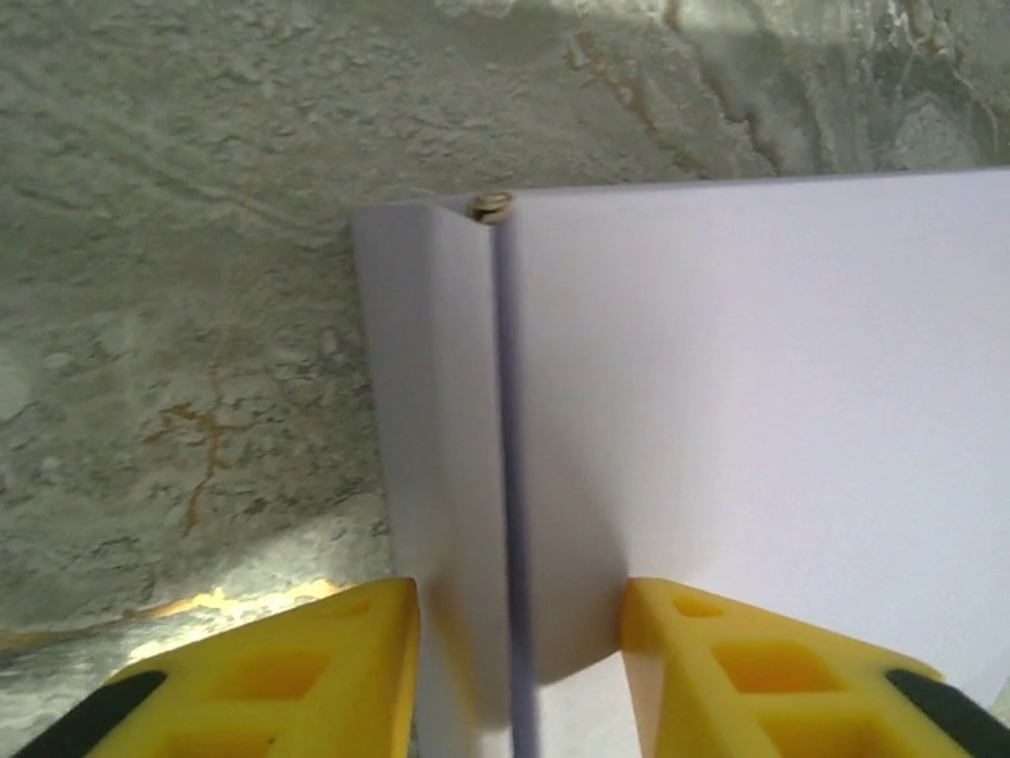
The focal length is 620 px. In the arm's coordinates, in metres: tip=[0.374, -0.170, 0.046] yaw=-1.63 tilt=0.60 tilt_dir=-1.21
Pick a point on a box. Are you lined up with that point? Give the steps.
Box: pixel (758, 395)
Where the gripper would land, going straight down: (521, 613)
Gap right in the picture: about 0.040 m
Gap up in the picture: about 0.030 m
Picture right, in the arm's axes = (cos(yaw), sin(yaw)) = (cos(-1.63), sin(-1.63)) = (-0.059, -0.998)
Picture up, in the arm's axes = (-sin(yaw), cos(yaw)) = (0.998, -0.059)
Move = gap right * picture right + gap up * picture up = 0.040 * (-0.059, -0.998) + 0.030 * (0.998, -0.059) = (0.028, -0.042) m
Goal = tip + move = (0.374, -0.170) + (0.028, -0.042) = (0.402, -0.212) m
Length of the move = sqrt(0.028^2 + (-0.042)^2) = 0.050 m
Lined up (within 0.02 m)? 0.050 >= 0.02, so no
